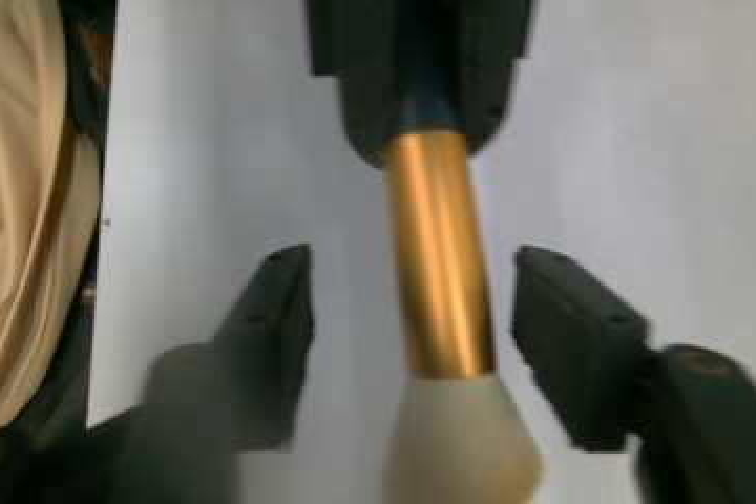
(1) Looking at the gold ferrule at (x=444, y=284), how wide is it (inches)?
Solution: Approximately 0.6 in.
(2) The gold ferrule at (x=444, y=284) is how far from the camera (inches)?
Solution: Somewhere near 3.4 in.
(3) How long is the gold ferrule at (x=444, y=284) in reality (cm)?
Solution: Somewhere around 4.7 cm.
